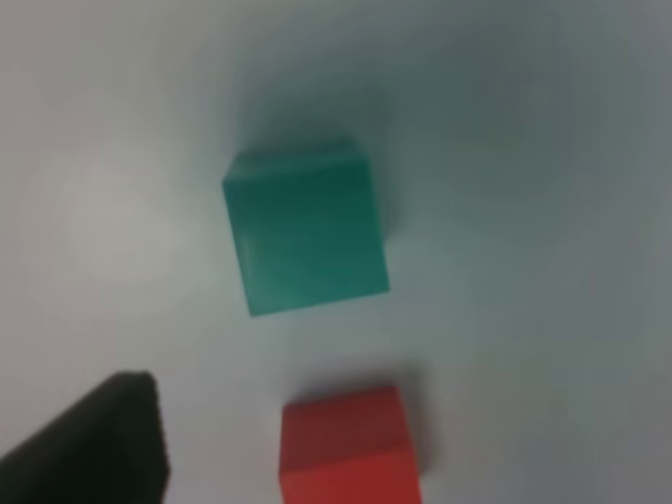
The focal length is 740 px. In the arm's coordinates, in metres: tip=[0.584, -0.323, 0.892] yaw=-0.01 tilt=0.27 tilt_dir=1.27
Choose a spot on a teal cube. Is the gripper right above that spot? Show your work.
Teal cube: pixel (303, 218)
Where the gripper would land: (368, 273)
Gap right in the picture ≈ -0.017 m
Gap up in the picture ≈ 0.016 m
Picture right, in the arm's axes = (cos(yaw), sin(yaw)) = (cos(-0.01), sin(-0.01)) = (1.000, -0.010)
Picture up, in the arm's axes = (-sin(yaw), cos(yaw)) = (0.010, 1.000)
Move = gap right × picture right + gap up × picture up = -0.017 × (1.000, -0.010) + 0.016 × (0.010, 1.000) = (-0.017, 0.016) m
Target = tip + move = (0.584, -0.323) + (-0.017, 0.016) = (0.567, -0.307) m
Length of the move = √((-0.017)² + 0.016²) = 0.023 m
Lined up (within 0.02 m)? 0.023 ≥ 0.02, so no
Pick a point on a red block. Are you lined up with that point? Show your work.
Red block: pixel (347, 451)
Where the gripper would land: (368, 273)
Gap right in the picture ≈ -0.004 m
Gap up in the picture ≈ -0.058 m
Picture right, in the arm's axes = (cos(yaw), sin(yaw)) = (cos(-0.01), sin(-0.01)) = (1.000, -0.010)
Picture up, in the arm's axes = (-sin(yaw), cos(yaw)) = (0.010, 1.000)
Move = gap right × picture right + gap up × picture up = -0.004 × (1.000, -0.010) + (-0.058) × (0.010, 1.000) = (-0.005, -0.058) m
Target = tip + move = (0.584, -0.323) + (-0.005, -0.058) = (0.579, -0.381) m
Length of the move = √((-0.005)² + (-0.058)²) = 0.058 m
Lined up (within 0.02 m)? 0.058 ≥ 0.02, so no
